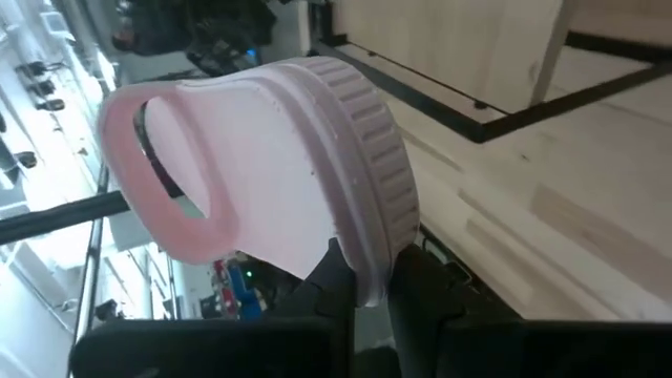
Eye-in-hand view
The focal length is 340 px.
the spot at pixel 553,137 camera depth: 316 mm
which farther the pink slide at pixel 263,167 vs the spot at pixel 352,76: the pink slide at pixel 263,167
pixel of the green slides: not in the image
